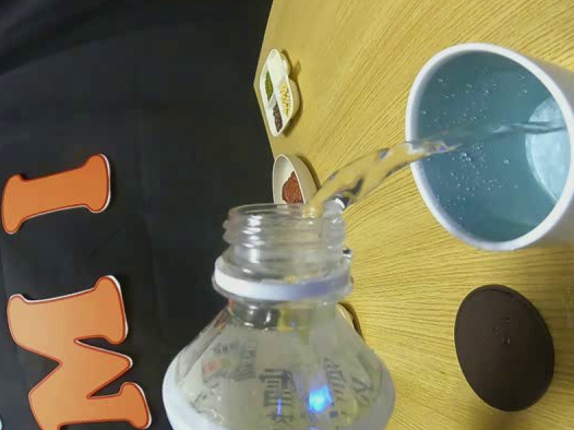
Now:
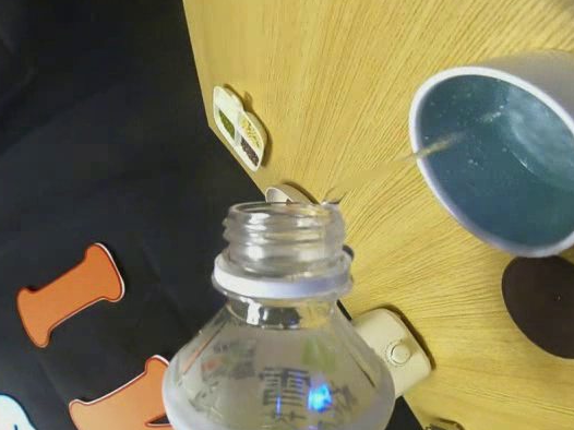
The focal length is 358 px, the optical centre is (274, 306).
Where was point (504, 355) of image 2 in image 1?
[435, 386]
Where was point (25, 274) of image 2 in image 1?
[24, 163]
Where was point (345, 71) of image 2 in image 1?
[395, 61]
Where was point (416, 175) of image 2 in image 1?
[409, 177]
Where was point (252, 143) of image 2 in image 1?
[283, 109]
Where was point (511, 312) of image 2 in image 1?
[456, 343]
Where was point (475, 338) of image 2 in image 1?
[412, 360]
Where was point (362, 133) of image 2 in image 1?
[385, 123]
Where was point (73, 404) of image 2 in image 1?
[14, 298]
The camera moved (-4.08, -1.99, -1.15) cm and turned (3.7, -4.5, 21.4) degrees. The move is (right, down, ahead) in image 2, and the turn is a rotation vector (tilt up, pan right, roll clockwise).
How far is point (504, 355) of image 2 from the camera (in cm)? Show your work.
Match in image 1: (435, 386)
Lens distortion: too large to triangulate
Depth by eye ≈ 36.8 cm
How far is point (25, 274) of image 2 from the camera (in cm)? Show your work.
Match in image 1: (24, 163)
Lens distortion: too large to triangulate
Depth by eye ≈ 77.7 cm
